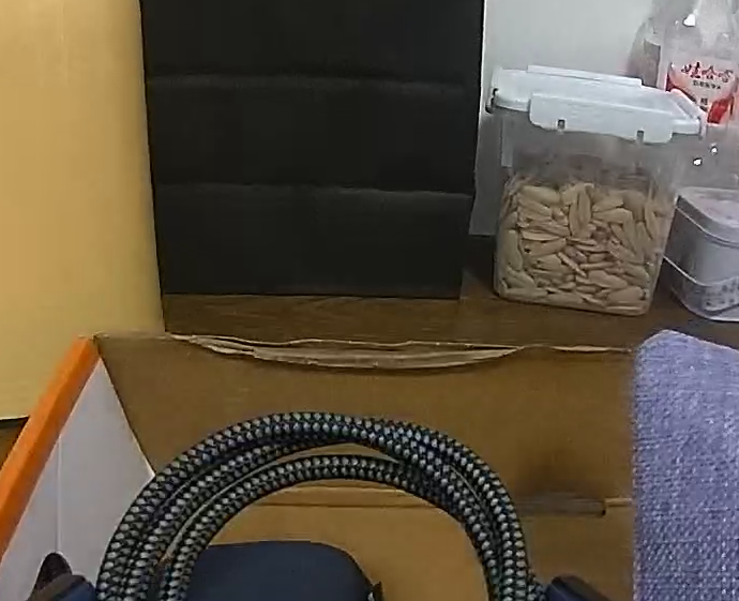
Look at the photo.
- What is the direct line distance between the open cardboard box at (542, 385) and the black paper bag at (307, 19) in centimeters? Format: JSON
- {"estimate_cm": 24.0}
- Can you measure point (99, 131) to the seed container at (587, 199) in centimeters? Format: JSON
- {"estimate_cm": 25.9}
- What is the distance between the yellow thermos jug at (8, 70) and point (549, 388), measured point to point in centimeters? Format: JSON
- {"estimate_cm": 23.4}
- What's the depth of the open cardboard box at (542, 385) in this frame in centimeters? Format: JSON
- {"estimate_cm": 27.3}
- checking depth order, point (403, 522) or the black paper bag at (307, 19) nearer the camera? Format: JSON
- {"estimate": "point (403, 522)"}
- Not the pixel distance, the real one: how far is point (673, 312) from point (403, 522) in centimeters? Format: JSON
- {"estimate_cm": 26.4}
